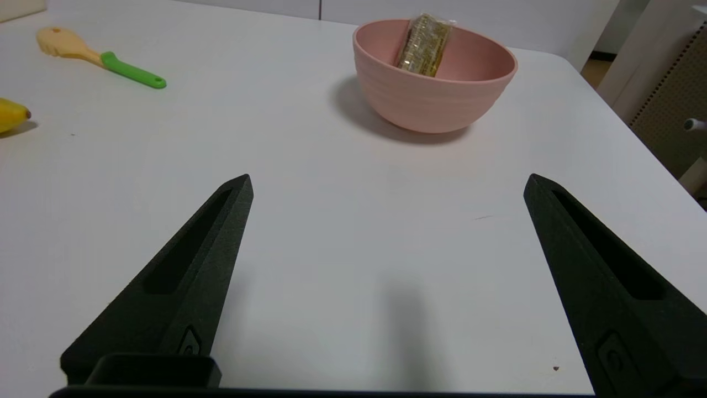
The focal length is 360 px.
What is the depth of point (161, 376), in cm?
5.6
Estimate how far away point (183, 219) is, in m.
0.241
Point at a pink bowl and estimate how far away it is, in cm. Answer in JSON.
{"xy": [433, 94], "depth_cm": 28.4}
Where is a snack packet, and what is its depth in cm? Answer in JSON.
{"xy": [425, 43], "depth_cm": 33.9}
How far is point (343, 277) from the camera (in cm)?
22.1
